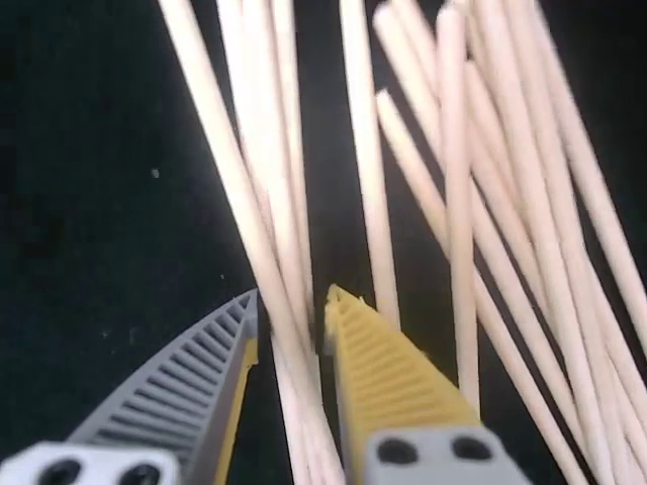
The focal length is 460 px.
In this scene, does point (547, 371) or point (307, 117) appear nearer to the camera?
point (307, 117)

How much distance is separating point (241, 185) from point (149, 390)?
51 millimetres

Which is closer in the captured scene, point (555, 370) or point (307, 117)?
point (307, 117)

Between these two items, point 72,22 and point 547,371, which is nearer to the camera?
point 72,22

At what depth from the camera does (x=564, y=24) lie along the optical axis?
117 mm

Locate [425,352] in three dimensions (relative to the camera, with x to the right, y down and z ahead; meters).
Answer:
(0.035, 0.035, 0.141)

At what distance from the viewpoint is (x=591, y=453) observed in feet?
0.48

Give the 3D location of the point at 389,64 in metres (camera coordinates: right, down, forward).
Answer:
(0.020, -0.044, 0.118)

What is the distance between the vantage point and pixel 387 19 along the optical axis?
114mm

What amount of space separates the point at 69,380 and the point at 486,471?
0.387 feet

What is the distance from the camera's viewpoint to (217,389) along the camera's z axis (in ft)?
0.30

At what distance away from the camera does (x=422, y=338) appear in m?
0.14

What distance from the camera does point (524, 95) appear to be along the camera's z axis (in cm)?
12.0

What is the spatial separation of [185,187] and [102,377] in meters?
0.06

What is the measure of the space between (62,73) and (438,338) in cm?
12.5

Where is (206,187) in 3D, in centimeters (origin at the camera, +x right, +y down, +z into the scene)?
(-2.8, -1.3, 12.2)

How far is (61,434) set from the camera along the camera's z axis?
14.1 cm

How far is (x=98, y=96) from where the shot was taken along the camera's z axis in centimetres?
11.5

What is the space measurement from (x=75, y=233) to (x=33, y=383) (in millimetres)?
49

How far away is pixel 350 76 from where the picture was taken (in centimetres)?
11.6

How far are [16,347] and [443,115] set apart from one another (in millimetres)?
135
